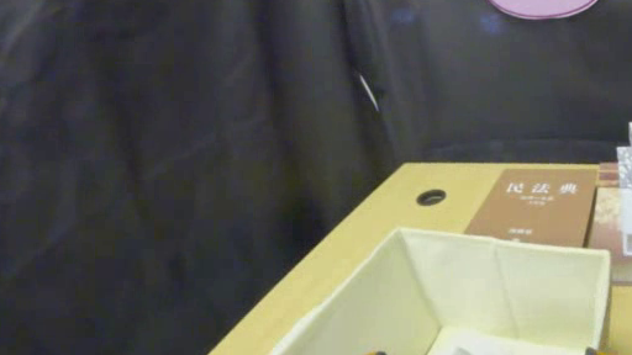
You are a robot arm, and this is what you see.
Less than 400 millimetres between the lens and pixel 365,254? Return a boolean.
false
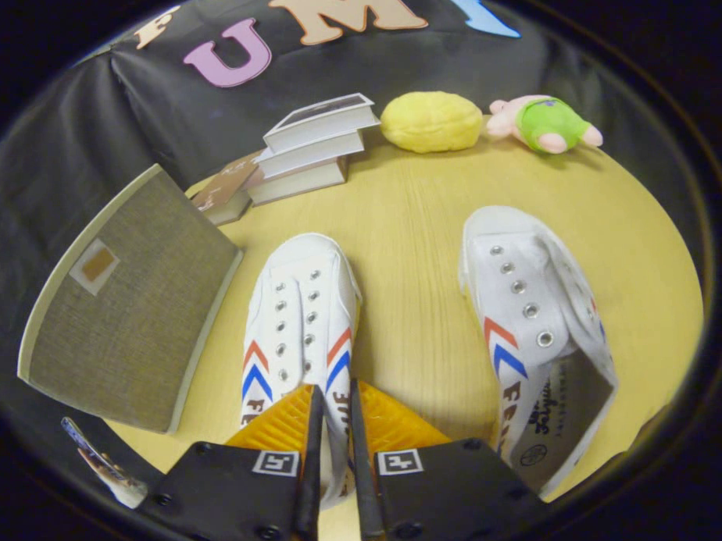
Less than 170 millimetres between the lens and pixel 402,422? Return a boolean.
true
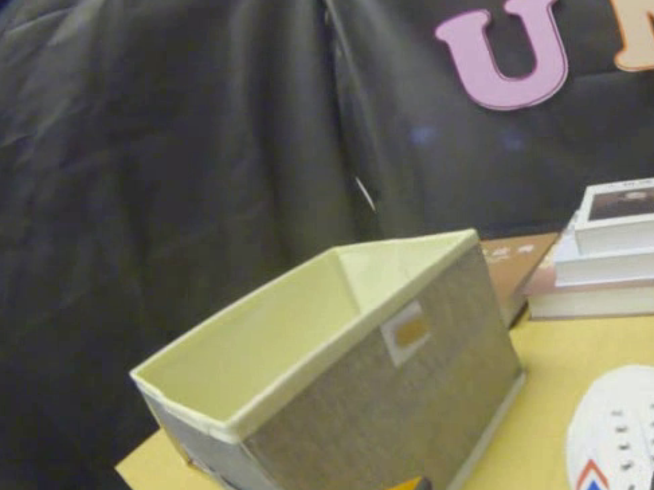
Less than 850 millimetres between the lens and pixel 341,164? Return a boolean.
false
